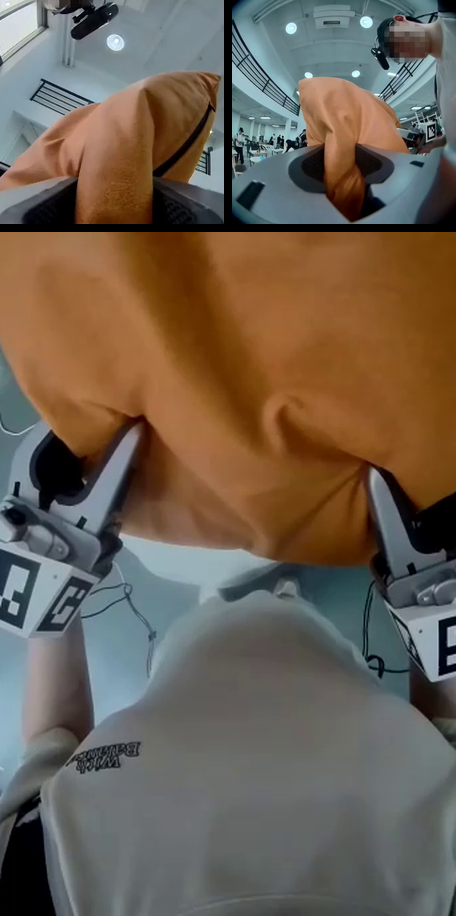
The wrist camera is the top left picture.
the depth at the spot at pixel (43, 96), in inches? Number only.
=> 158
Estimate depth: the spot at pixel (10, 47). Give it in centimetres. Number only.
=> 275
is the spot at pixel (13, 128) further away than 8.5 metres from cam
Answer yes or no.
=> No
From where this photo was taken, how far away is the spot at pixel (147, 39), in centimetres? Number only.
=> 451
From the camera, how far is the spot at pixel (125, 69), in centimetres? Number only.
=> 542
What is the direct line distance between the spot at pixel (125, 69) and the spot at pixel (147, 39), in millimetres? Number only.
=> 1419
